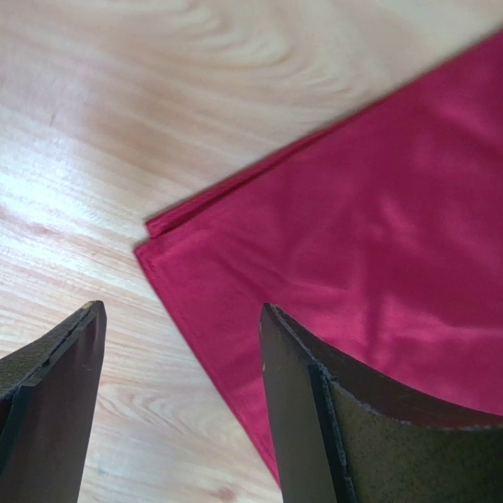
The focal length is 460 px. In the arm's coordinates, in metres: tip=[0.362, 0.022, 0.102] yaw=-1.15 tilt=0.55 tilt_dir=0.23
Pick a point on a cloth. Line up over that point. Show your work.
Cloth: at (425, 228)
Spot straight below the gripper: (163, 234)
Offset right in the image ≈ 0.145 m
Offset up in the image ≈ 0.000 m
Image right, in the arm's axes = (cos(yaw), sin(yaw)) = (cos(-1.15), sin(-1.15)) = (0.408, -0.913)
Image up, in the arm's axes = (-sin(yaw), cos(yaw)) = (0.913, 0.408)
Move = offset right * image right + offset up * image up = 0.145 * (0.408, -0.913) + 0.000 * (0.913, 0.408) = (0.059, -0.132) m
New position = tip + move = (0.362, 0.022) + (0.059, -0.132) = (0.421, -0.110) m
Length of the move = sqrt(0.059^2 + (-0.132)^2) = 0.145 m
Lined up before the move (within 0.02 m)? 0.145 >= 0.02, so no
